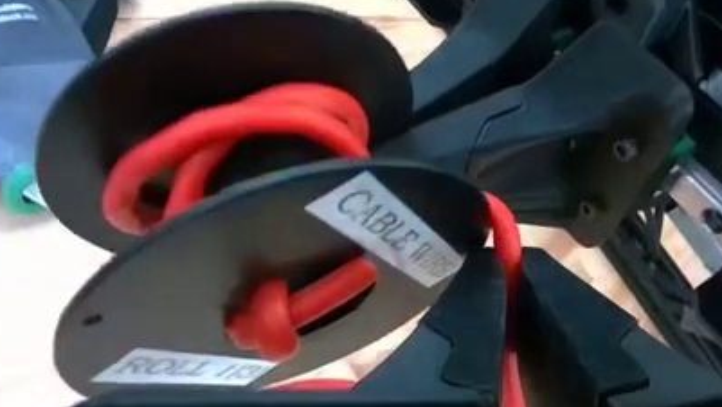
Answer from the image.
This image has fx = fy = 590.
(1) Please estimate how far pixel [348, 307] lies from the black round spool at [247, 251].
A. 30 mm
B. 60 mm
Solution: A
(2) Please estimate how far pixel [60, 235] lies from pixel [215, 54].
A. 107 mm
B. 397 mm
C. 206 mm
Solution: C
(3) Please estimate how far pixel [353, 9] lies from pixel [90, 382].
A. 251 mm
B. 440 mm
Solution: B
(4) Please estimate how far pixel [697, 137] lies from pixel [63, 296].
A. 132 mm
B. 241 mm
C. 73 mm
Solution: B
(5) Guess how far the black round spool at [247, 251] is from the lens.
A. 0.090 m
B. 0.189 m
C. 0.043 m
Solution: A
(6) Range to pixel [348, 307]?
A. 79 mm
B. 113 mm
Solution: B
